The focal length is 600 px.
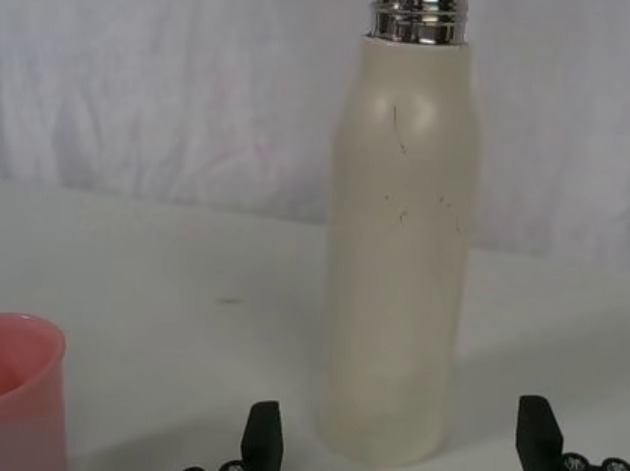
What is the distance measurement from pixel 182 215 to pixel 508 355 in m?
0.361

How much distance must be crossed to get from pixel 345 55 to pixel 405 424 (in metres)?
0.394

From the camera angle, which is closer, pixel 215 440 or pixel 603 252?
pixel 215 440

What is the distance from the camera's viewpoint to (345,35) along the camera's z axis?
0.569 metres

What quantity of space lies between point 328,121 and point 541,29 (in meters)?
0.223

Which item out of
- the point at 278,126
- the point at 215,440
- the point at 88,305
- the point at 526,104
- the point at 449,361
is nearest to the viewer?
the point at 449,361

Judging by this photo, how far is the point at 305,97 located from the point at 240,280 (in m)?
0.216

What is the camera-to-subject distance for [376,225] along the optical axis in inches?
9.73

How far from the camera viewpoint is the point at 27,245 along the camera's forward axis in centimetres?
54.8

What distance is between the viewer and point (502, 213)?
58.8 cm

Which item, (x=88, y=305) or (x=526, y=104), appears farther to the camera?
(x=526, y=104)

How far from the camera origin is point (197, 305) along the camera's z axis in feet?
1.499

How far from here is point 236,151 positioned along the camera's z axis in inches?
25.76

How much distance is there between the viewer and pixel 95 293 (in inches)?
18.60

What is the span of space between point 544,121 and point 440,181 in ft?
1.174

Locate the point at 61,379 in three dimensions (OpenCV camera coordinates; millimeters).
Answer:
(-98, 56, 243)

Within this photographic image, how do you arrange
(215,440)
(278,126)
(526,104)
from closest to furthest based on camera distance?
(215,440)
(526,104)
(278,126)

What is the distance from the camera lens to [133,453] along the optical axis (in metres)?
0.318

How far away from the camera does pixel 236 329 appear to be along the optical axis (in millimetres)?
427

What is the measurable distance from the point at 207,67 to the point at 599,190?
0.414 meters

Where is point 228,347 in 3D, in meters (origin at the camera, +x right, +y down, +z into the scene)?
(-0.057, 0.075, 0.407)

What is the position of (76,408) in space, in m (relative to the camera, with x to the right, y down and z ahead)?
(-0.133, 0.097, 0.350)
